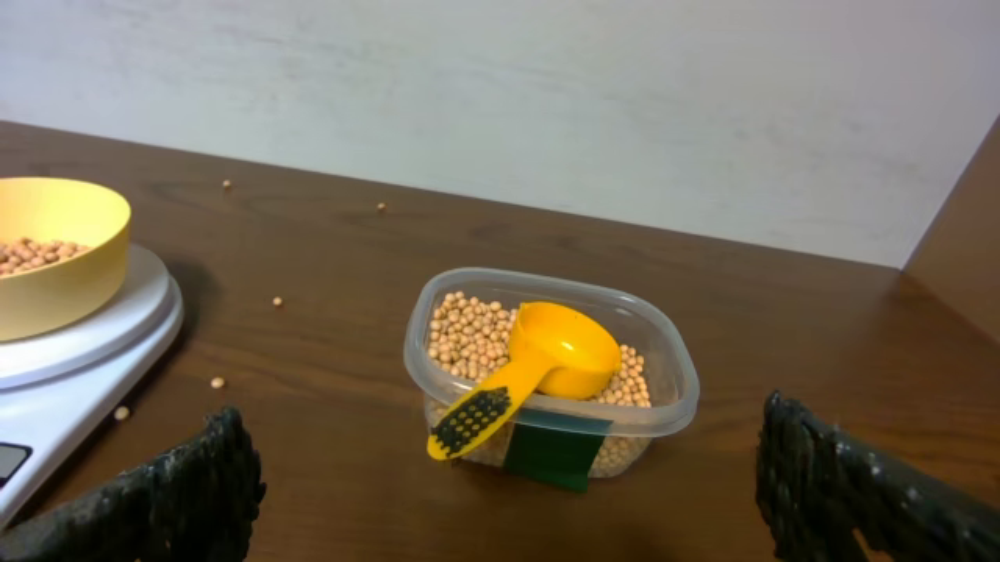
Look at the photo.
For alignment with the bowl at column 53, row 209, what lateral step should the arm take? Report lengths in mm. 274 millimeters left to line up with the bowl at column 53, row 209.
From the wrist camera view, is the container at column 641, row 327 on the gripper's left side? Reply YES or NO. NO
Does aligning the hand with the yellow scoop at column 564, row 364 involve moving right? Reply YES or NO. YES
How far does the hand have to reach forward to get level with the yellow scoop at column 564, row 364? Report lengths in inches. The yellow scoop at column 564, row 364: 5.9 inches.
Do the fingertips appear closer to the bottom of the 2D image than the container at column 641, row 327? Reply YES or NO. YES.
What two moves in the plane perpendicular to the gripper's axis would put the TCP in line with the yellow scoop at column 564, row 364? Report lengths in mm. The in-plane displacement from the gripper axis to the yellow scoop at column 564, row 364 amounts to 35 millimeters right and 80 millimeters down.
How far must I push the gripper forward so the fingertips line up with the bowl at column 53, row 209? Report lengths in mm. It's 226 millimeters.
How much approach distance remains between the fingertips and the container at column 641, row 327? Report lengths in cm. About 21.3 centimeters along the axis.
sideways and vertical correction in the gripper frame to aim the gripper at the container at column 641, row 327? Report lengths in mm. To line the gripper up with the container at column 641, row 327 in its own frame, it should move 93 millimeters right and 93 millimeters down.
